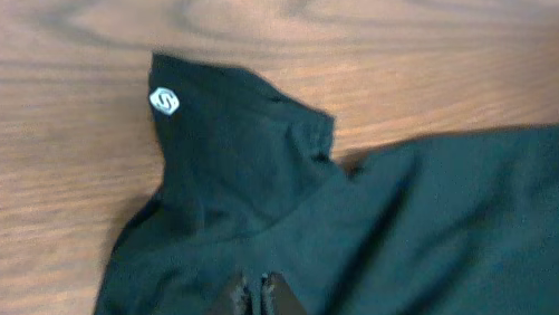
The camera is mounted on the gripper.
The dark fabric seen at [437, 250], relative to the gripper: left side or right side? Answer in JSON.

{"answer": "right"}

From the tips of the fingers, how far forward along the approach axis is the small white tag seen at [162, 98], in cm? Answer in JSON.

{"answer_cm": 18.9}

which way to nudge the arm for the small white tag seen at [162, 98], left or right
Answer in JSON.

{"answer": "left"}

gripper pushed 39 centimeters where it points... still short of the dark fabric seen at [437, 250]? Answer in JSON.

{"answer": false}

